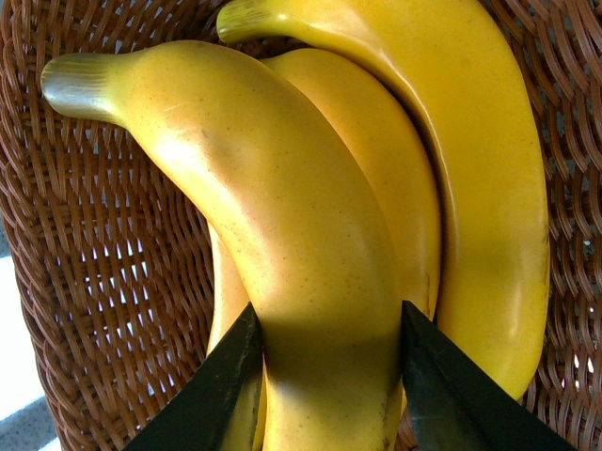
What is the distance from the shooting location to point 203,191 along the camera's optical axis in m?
0.088

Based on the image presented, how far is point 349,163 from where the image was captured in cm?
8.8

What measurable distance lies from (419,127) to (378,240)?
59mm

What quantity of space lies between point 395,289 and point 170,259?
13.9 cm

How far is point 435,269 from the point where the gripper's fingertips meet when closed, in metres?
0.047

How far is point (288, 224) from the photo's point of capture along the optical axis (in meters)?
0.082

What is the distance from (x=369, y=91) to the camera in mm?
127

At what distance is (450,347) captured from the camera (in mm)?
79

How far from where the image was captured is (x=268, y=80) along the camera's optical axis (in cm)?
8.7

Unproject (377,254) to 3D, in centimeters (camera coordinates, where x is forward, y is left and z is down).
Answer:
(8.4, -1.7, 0.5)

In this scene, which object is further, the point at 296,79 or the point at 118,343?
the point at 118,343

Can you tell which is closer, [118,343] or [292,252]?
[292,252]

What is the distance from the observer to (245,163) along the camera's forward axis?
0.082 metres

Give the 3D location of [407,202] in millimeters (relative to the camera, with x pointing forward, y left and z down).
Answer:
(124, -35, -9)

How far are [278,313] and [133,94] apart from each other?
66 millimetres

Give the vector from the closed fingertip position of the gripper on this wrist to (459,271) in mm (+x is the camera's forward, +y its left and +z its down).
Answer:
(24, -45, -9)

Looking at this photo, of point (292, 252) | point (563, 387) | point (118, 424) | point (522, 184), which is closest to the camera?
point (292, 252)

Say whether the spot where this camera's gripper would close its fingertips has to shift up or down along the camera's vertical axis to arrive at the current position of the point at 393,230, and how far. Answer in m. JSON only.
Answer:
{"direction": "up", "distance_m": 0.022}

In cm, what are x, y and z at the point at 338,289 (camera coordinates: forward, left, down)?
(8.2, -0.8, 1.3)

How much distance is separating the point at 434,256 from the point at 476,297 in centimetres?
1.9

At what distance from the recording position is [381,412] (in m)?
0.089

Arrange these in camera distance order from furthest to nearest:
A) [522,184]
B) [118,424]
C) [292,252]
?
1. [118,424]
2. [522,184]
3. [292,252]

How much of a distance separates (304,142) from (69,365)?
0.145 m

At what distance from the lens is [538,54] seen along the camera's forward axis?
125mm

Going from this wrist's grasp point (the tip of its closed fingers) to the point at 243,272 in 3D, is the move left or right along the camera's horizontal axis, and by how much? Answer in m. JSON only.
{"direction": "left", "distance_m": 0.022}

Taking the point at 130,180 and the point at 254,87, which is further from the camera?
the point at 130,180

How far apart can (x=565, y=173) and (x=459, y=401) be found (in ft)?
0.326
